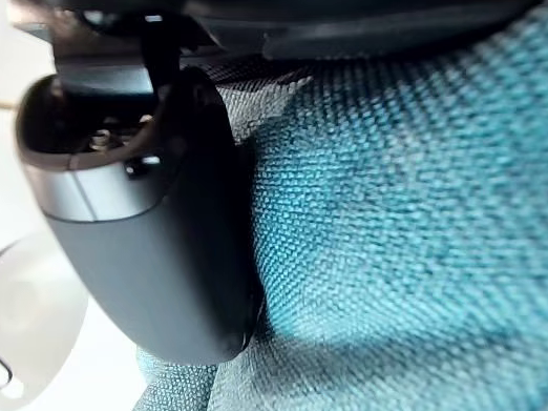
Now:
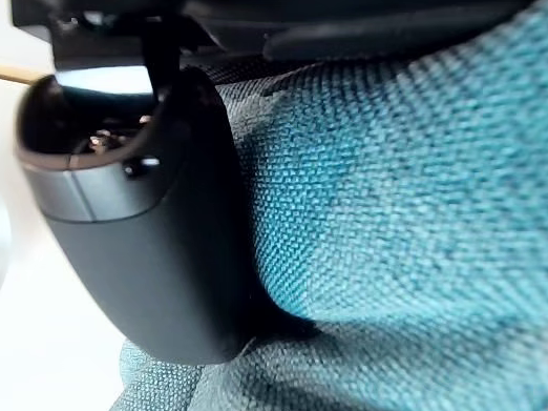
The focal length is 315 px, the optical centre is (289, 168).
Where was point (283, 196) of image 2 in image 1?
moved
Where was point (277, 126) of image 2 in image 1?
moved
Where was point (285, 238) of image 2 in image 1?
moved
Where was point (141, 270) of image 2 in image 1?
moved
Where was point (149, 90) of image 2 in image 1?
moved
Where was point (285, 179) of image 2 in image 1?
moved
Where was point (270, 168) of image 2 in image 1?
moved
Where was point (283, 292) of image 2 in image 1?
moved
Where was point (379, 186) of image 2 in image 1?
moved
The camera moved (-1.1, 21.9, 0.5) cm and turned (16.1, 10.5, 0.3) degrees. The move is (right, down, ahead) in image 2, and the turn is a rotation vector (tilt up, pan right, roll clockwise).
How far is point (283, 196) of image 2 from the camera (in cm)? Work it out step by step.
In image 1: it moved, so can't triangulate
Estimated depth ≈ 6.3 cm
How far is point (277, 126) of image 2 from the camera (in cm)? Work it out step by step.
In image 1: it moved, so can't triangulate
Estimated depth ≈ 6.7 cm
